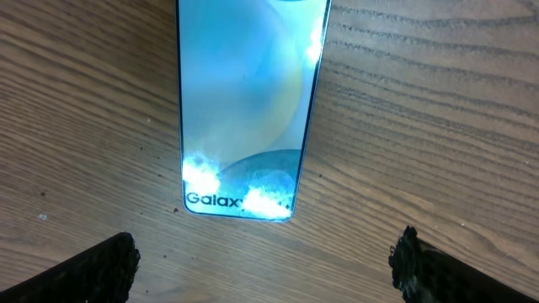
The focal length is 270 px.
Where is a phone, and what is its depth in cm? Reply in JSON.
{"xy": [251, 40], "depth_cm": 13.8}
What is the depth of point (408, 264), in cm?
9.0
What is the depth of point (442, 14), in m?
0.139
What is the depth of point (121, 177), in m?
0.185
